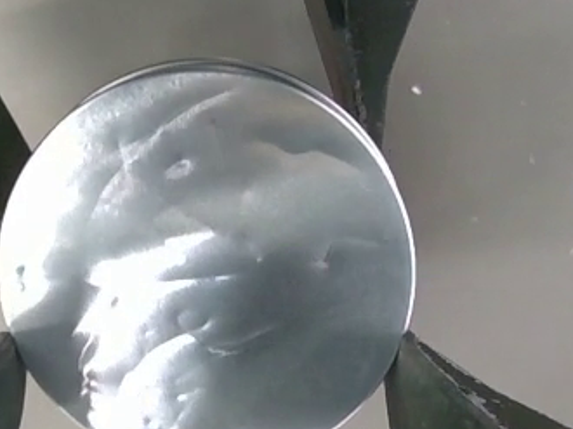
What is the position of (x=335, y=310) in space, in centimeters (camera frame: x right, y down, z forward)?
(1.0, 1.9, 13.5)

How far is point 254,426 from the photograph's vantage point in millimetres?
139

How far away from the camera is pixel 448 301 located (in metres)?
0.245

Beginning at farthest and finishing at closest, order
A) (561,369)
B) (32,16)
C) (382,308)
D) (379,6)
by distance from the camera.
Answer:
1. (561,369)
2. (32,16)
3. (382,308)
4. (379,6)

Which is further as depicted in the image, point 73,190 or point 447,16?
point 447,16

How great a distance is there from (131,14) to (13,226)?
0.112m

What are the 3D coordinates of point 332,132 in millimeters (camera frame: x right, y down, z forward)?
(8, -15, 131)

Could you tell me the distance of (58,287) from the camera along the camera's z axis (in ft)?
0.432

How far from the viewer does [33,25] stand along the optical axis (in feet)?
0.719

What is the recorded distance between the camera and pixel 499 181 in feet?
0.774

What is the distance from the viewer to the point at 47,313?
0.435 feet

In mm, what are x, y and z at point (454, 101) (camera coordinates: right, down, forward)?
(54, -37, 230)

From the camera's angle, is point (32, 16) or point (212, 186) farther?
point (32, 16)

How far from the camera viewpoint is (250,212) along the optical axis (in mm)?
131

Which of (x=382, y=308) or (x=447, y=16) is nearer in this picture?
(x=382, y=308)

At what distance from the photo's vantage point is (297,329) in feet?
0.444

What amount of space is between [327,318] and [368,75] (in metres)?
0.048

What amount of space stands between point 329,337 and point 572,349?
0.149 metres

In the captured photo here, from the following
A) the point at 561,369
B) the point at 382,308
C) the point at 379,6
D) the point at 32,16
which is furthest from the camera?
the point at 561,369

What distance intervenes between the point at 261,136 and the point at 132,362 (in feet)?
0.170

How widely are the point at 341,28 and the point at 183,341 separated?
66mm

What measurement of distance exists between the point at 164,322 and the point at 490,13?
15.2 cm

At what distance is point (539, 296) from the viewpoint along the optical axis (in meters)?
0.246
